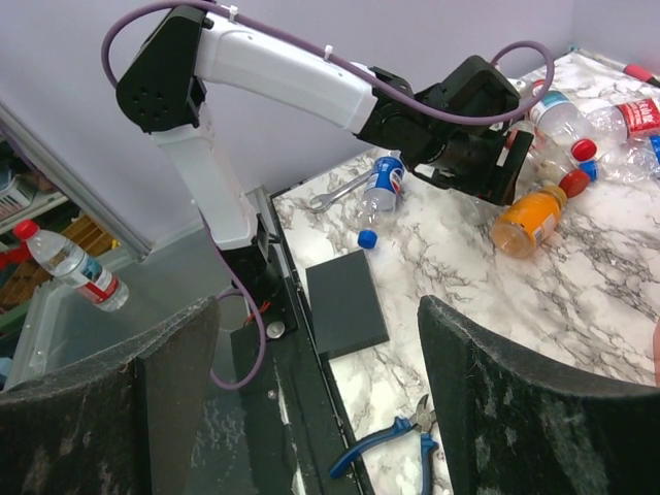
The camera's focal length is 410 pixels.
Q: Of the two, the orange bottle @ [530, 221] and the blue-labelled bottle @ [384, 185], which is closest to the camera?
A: The orange bottle.
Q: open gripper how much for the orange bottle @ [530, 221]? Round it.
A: 6 cm.
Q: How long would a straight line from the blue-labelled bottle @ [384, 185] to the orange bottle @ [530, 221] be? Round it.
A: 24 cm.
